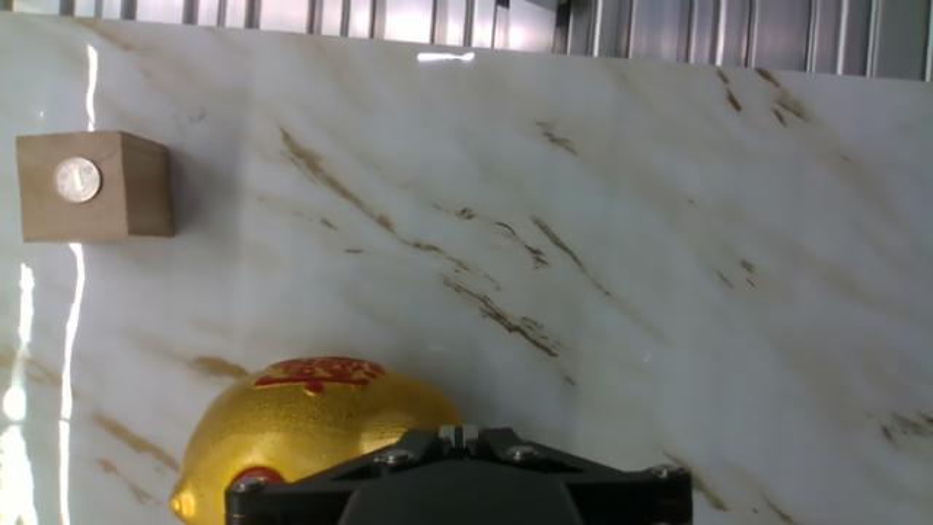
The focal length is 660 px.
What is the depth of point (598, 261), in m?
0.429
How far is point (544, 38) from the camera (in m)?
0.430
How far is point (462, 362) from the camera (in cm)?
42.9
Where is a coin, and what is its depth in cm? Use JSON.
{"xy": [76, 172], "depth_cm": 36.4}
